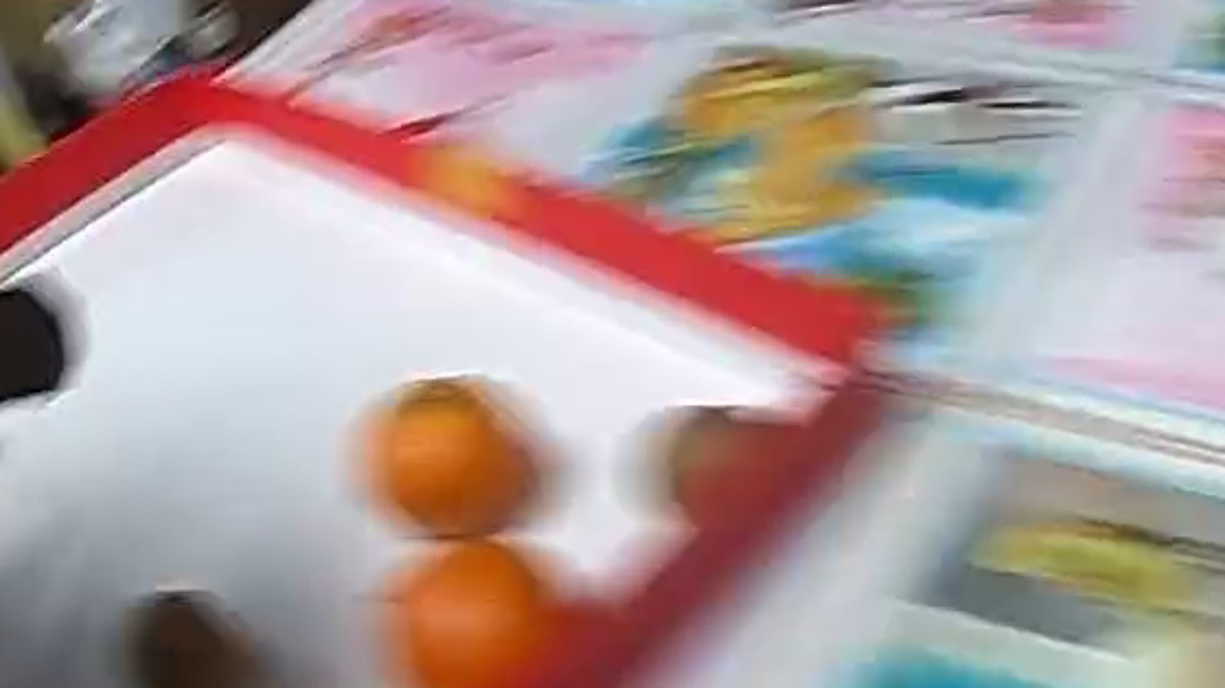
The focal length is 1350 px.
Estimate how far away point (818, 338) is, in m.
0.26
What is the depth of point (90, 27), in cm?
174.5
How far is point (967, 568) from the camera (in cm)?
23.3
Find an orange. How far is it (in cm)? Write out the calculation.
Location: (445, 448)
Opposite edges: (388, 399), (511, 522)
Size in pixels = √((511 - 388)² + (522 - 399)²) = 174 px
Real size ≈ 3.2 cm
Depth = focal length · real size / size in pixels = 1350 · 3.2 / 174 = 24.8 cm
